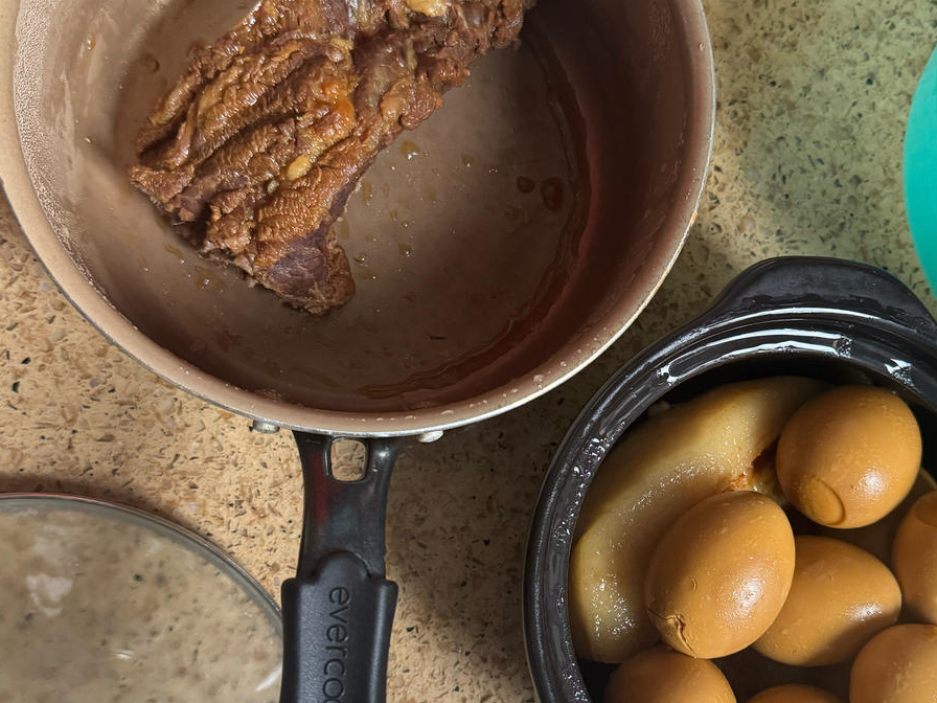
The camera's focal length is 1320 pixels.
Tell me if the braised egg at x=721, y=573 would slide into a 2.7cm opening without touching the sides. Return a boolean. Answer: False
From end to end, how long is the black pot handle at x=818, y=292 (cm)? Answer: Roughly 5.7cm.
